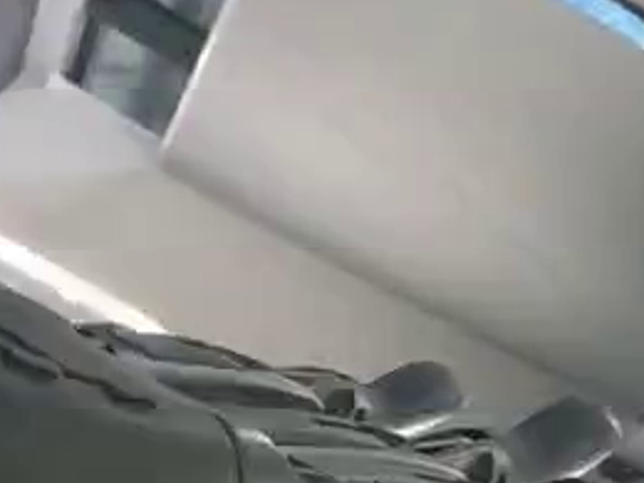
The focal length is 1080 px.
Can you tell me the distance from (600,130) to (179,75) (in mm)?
1623

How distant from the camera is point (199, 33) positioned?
409.3cm

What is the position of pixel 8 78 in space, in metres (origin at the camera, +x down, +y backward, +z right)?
(-0.583, -4.089, -1.062)

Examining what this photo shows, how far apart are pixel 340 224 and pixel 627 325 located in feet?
3.785

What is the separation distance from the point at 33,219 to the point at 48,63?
575 mm

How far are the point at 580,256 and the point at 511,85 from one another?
765mm

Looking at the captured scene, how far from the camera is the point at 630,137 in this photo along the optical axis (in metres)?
3.394

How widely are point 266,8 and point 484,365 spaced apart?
1.667 meters

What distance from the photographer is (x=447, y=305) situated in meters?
4.243

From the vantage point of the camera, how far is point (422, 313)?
4.322 meters

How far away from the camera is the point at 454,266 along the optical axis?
13.392 ft

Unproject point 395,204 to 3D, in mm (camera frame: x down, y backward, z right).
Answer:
(-136, -3954, 277)

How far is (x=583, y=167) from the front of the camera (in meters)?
3.536

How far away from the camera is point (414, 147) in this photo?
3.733 m

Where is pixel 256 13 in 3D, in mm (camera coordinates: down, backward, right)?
(-739, -3576, -196)

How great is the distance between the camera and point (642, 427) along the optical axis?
4241 millimetres

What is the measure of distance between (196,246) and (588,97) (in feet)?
5.160

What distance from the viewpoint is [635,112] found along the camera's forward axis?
3.316 m
